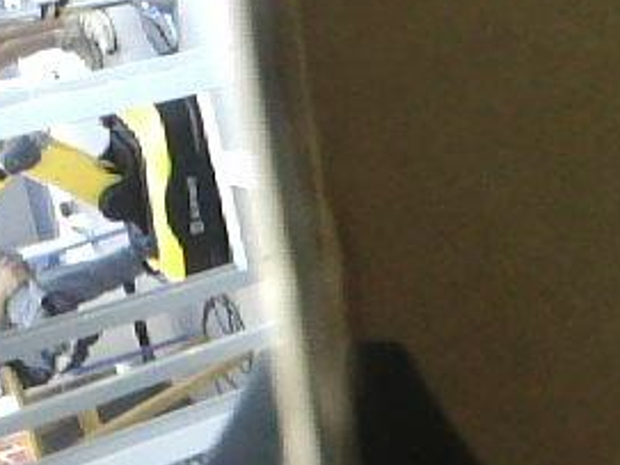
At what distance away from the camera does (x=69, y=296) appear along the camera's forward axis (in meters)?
3.620

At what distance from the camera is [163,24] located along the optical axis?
3445mm

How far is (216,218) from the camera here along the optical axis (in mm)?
3347

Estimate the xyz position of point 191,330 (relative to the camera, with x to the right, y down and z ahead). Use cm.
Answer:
(-38.5, 31.7, 371.6)

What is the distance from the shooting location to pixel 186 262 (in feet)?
11.110

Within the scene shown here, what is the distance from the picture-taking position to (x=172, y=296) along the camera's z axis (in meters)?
3.275

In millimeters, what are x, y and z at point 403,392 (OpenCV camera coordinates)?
(9, 15, 105)

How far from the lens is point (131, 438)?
1858mm

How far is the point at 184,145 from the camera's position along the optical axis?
3.302 meters

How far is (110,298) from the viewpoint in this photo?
3619mm

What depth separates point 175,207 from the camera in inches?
131.67
